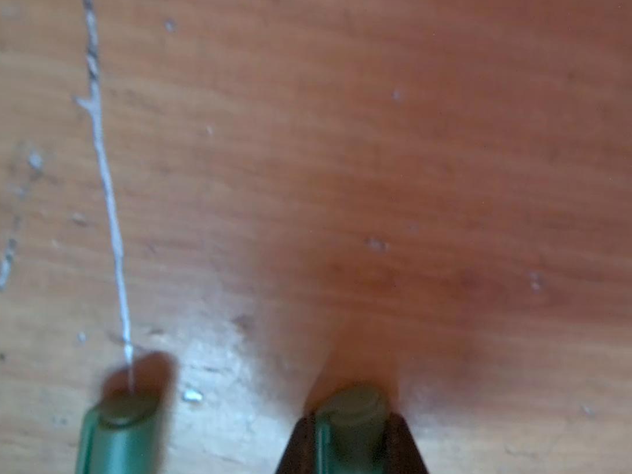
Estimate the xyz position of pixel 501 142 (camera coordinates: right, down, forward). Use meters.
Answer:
(0.038, -0.018, 0.075)

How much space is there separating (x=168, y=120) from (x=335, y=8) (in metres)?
0.038

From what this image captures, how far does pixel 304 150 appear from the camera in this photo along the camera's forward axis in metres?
0.079

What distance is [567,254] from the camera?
0.268 feet

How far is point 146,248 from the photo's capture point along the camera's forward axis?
8.7 cm

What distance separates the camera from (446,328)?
89 millimetres

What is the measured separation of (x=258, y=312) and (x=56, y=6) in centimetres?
6.7

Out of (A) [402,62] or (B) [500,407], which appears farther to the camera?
(B) [500,407]

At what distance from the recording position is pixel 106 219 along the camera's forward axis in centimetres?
8.6

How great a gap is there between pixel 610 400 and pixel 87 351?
127mm

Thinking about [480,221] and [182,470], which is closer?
[480,221]

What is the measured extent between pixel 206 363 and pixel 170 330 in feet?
0.036

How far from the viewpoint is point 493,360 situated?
0.091m

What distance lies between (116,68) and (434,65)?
61 mm

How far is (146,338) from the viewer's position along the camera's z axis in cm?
9.5

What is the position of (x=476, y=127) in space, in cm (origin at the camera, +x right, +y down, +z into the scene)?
(3.2, -2.1, 7.5)

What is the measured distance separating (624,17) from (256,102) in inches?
2.84

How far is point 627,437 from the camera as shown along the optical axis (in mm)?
96

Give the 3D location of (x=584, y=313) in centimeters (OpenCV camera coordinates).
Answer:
(6.3, 1.6, 8.6)

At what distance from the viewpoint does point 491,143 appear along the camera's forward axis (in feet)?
0.248
